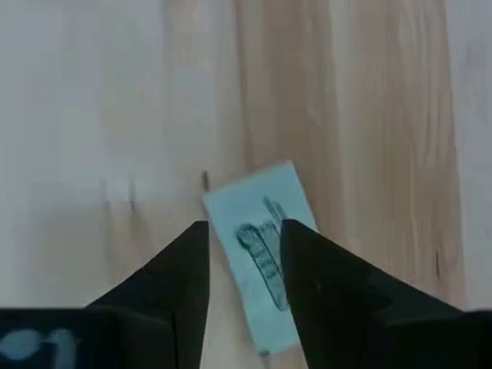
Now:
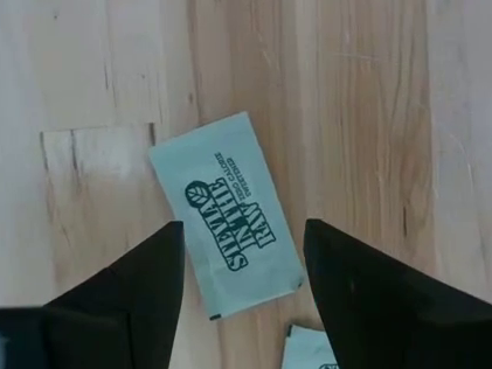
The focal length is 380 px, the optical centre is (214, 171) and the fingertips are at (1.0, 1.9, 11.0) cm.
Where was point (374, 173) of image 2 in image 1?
[408, 218]
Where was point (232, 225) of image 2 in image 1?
[280, 266]
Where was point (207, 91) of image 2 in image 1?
[256, 143]
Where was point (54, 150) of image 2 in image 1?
[114, 192]
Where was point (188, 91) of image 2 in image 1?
[239, 142]
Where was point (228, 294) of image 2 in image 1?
[276, 333]
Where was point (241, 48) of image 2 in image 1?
[286, 104]
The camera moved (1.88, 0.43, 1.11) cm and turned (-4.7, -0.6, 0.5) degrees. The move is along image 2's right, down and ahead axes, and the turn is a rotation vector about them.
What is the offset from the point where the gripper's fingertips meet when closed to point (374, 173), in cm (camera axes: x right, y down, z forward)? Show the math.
In image 1: (408, 218)
Lens distortion: small
Without the rotation = (408, 218) rotated by (4.7, 0.6, -0.5) degrees = (412, 185)
Parallax in x = 412 - 374 = 38 px
Pixels from centre = 412 - 214 = 198 px
Depth = (focal length × move right - pixels from centre × move ahead) / parallax = (380 × 1.88 - 198 × 1.11) / 38 = (714.4 - 219.78) / 38 = 494.62 / 38 = 13.0 cm
Right of the camera = (x - centre x) × depth / focal length = (374 - 214) × 13.0 / 380 = 5.5 cm
Down from the camera = (y - centre y) × depth / focal length = (173 - 171) × 13.0 / 380 = 0.1 cm
From the fingertips = (right, down, depth) - fingertips = (5.5, 0.1, 13.0) - (1.0, 1.9, 11.0) = (4.5, -1.8, 2.0) cm
Is that point where the fingertips would close? no
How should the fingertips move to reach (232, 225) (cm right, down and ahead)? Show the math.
In image 1: (280, 266)
Lens distortion: small
Without the rotation = (280, 266) rotated by (4.7, 0.6, -0.5) degrees = (284, 233)
Parallax in x = 284 - 232 = 52 px
Pixels from centre = 284 - 214 = 70 px
Depth = (focal length × move right - pixels from centre × move ahead) / parallax = (380 × 1.88 - 70 × 1.11) / 52 = (714.4 - 77.7) / 52 = 636.7 / 52 = 12.2 cm
Right of the camera = (x - centre x) × depth / focal length = (232 - 214) × 12.2 / 380 = 0.6 cm
Down from the camera = (y - centre y) × depth / focal length = (225 - 171) × 12.2 / 380 = 1.7 cm
From the fingertips = (right, down, depth) - fingertips = (0.6, 1.7, 12.2) - (1.0, 1.9, 11.0) = (-0.4, -0.2, 1.2) cm
Is that point where the fingertips would close? maybe
